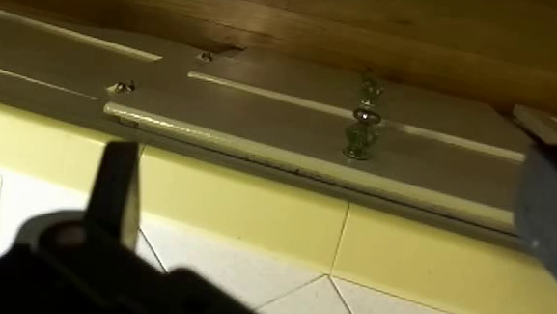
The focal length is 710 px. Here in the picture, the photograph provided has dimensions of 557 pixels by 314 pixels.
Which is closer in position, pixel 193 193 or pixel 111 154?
pixel 111 154

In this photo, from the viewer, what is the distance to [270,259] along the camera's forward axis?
20.74 inches

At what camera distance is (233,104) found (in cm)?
76.1

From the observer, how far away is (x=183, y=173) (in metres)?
0.515

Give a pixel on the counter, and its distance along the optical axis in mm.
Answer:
(236, 257), 532 mm

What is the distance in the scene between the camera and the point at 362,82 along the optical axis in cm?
122.9

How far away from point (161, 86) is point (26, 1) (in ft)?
2.690

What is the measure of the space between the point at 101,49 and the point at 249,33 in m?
0.454

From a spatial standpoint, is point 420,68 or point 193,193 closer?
point 193,193

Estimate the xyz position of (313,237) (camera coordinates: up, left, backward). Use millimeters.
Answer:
(-56, -23, -511)

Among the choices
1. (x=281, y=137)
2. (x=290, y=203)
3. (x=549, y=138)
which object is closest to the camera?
(x=290, y=203)

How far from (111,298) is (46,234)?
0.026 metres

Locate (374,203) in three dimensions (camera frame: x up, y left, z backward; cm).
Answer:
(-3.2, -6.6, -52.2)

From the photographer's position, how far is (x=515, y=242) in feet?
1.682

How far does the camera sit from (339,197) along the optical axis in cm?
51.5

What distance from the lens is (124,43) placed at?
1.072m

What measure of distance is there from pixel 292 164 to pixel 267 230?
0.269 feet

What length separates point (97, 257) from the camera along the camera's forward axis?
0.109 metres
